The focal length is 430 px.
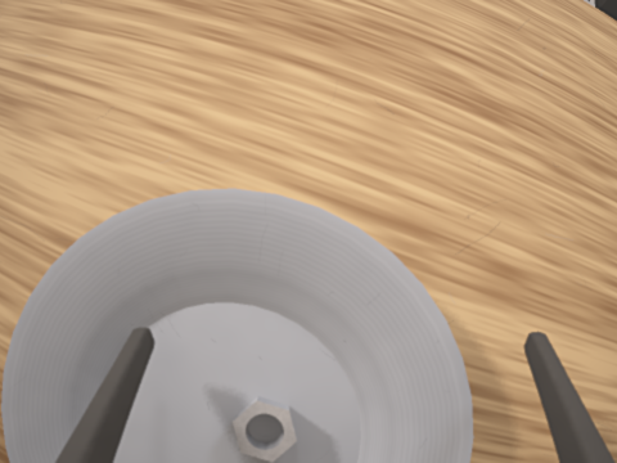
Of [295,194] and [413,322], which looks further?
[295,194]

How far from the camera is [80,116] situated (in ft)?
0.456

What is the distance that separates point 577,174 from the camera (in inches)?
5.85

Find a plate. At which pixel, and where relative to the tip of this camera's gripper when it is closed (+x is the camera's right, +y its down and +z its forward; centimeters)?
(239, 338), offset (-2.8, 0.3, 1.8)

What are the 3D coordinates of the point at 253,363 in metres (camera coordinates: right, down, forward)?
(-0.016, 0.039, 0.121)

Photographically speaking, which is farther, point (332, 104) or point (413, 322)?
point (332, 104)

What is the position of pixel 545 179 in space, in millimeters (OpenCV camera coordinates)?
(91, -20, 147)

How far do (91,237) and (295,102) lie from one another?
8.1 cm

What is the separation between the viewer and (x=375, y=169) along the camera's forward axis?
5.59 inches

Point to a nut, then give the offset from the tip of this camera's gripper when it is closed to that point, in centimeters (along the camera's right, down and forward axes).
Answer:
(257, 445), offset (-2.2, 3.2, 0.6)

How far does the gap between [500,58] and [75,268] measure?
0.583 ft

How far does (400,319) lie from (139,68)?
128mm

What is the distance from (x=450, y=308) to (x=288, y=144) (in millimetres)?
76

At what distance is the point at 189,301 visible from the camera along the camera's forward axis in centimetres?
12.3

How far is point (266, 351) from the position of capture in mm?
122

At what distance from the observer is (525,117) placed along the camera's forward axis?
0.152 metres

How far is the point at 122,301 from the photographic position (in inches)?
4.60

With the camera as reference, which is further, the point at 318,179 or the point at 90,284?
the point at 318,179

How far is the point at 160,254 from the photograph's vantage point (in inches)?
4.67
